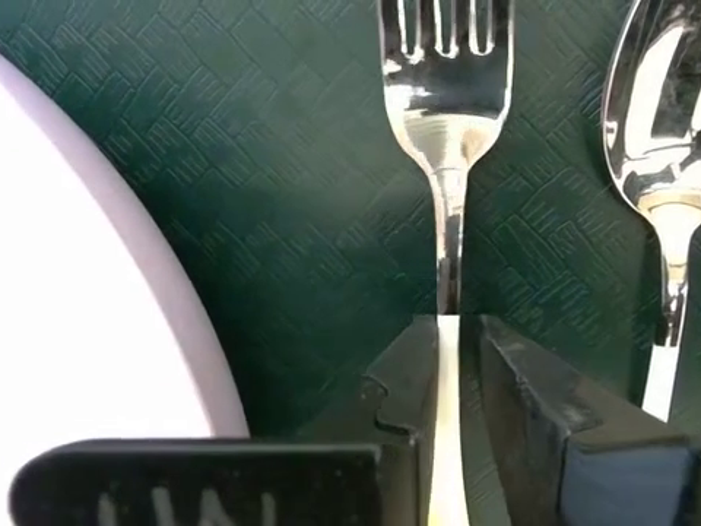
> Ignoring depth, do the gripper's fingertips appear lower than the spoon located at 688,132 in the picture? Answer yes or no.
Yes.
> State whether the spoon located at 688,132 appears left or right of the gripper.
The spoon located at 688,132? right.
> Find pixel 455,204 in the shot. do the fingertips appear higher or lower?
The fingertips are lower in the shot.
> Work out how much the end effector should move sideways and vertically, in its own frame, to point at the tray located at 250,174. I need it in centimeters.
It's 5.2 cm left and 3.4 cm up.
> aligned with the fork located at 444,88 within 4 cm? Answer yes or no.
No.
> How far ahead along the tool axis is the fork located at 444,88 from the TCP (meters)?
0.008 m or so.
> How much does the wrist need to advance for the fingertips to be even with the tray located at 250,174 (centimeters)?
Approximately 2.0 cm.
